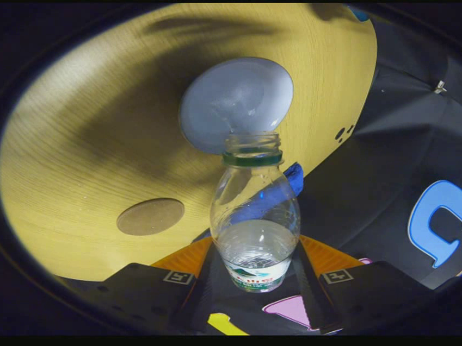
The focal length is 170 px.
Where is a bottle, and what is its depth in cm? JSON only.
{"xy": [253, 213], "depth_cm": 9.7}
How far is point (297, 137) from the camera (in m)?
0.277
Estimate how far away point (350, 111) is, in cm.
36.4
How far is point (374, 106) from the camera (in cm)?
47.4
